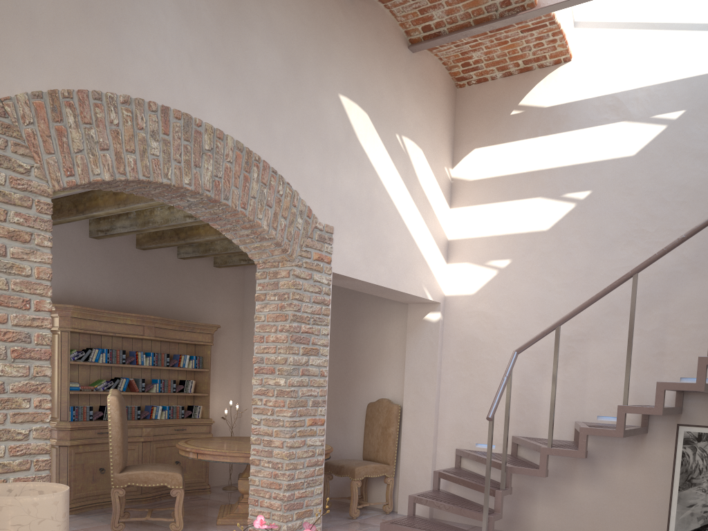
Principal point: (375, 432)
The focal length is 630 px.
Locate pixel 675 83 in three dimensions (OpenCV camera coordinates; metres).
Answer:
(2.48, -2.89, 5.18)

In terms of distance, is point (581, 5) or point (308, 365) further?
point (581, 5)

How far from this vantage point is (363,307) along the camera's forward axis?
23.0ft

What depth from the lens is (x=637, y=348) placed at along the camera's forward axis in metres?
5.42

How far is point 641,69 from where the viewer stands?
209 inches

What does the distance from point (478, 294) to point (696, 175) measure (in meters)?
2.07

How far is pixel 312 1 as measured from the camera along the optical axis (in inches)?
175

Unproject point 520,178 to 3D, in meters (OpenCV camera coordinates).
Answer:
(1.38, -2.41, 5.95)

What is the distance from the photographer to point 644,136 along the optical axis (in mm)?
5328

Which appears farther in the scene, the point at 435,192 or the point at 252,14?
the point at 435,192

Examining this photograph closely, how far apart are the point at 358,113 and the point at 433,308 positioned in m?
2.05

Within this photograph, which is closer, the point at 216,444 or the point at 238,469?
the point at 216,444

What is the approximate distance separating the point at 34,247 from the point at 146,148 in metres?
0.89

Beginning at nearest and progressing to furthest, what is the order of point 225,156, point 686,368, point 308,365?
point 225,156 → point 308,365 → point 686,368

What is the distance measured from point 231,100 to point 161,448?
3.96 meters

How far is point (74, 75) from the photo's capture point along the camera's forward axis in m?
3.09

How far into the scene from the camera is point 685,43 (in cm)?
513

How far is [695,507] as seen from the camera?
5.08 metres

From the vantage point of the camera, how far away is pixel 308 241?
4.60 m

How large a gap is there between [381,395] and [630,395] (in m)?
2.60

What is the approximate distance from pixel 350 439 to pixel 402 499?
3.19ft

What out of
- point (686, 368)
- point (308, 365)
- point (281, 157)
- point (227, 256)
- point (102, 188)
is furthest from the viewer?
point (227, 256)

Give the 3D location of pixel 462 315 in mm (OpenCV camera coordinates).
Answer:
(880, -1187, 6342)
